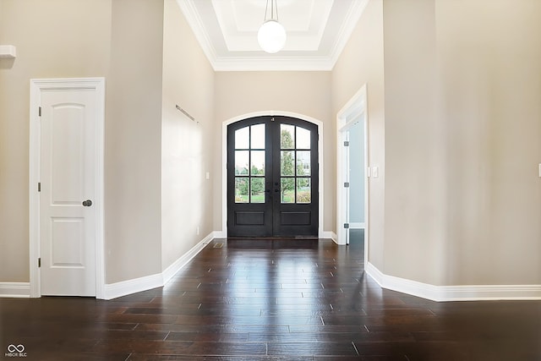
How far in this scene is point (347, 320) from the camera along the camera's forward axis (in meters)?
2.37

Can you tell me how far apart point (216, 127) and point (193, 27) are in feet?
6.41

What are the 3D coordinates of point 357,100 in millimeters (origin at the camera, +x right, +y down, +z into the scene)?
(1204, -1116, 4016)

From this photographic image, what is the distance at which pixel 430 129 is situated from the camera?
2.85 metres

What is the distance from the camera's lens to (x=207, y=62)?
5.22 m

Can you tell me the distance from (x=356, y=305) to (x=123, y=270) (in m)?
2.29

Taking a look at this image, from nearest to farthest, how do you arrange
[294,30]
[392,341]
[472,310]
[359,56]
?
1. [392,341]
2. [472,310]
3. [359,56]
4. [294,30]

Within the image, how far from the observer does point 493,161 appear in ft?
9.17

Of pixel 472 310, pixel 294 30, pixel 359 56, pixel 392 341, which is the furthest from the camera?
pixel 294 30

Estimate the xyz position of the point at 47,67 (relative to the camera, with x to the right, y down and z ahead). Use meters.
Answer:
(-2.22, -1.13, 2.88)

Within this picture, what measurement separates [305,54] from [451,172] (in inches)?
145

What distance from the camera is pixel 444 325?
2.30 metres

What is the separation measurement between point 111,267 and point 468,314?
3312mm

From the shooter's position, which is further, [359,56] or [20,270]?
[359,56]

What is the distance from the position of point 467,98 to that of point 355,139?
4.19 meters

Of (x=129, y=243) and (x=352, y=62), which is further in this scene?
(x=352, y=62)

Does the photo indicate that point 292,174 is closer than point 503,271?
No

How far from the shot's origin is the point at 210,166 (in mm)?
5512

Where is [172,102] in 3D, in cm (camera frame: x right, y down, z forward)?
(-117, -93, 346)

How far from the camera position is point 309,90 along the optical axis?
5.75 meters

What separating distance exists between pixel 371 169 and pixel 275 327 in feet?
6.98

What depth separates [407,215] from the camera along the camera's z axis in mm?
2992

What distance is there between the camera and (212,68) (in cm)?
563
